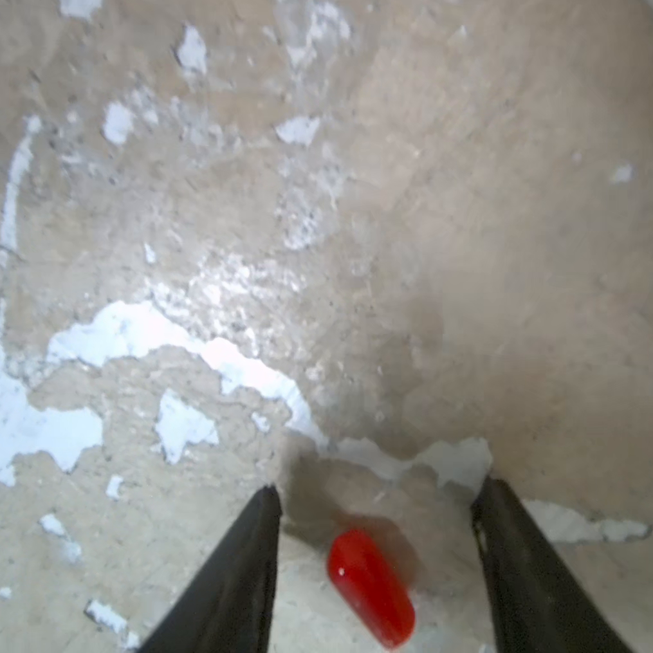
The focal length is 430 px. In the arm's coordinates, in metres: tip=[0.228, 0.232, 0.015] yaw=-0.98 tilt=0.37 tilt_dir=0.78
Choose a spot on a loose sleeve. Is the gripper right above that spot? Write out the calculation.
Loose sleeve: pixel (372, 586)
Going straight down, the gripper lands at: (382, 499)
Offset right in the picture ~ -0.002 m
Offset up in the picture ~ -0.016 m
Picture right, in the arm's axes = (cos(yaw), sin(yaw)) = (cos(-0.98), sin(-0.98)) = (0.557, -0.830)
Picture up, in the arm's axes = (-sin(yaw), cos(yaw)) = (0.830, 0.557)
Move = offset right * picture right + offset up * picture up = -0.002 * (0.557, -0.830) + (-0.016) * (0.830, 0.557) = (-0.014, -0.007) m
Goal = tip + move = (0.228, 0.232) + (-0.014, -0.007) = (0.214, 0.225) m
Length of the move = sqrt((-0.014)**2 + (-0.007)**2) = 0.016 m
Lined up (within 0.02 m)? 0.016 < 0.02, so yes
